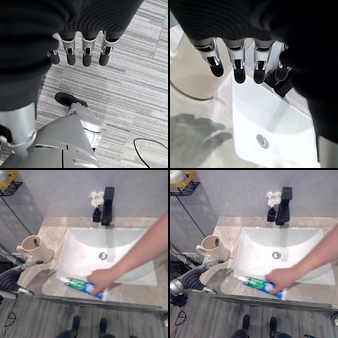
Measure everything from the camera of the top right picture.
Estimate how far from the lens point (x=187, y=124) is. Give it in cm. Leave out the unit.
21.1
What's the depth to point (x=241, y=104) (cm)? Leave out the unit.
49.8
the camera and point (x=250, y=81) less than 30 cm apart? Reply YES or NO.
NO
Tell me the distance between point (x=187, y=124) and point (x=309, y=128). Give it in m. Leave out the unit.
0.539
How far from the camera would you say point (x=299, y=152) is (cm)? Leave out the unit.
52.4
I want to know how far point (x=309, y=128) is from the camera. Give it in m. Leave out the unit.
0.614
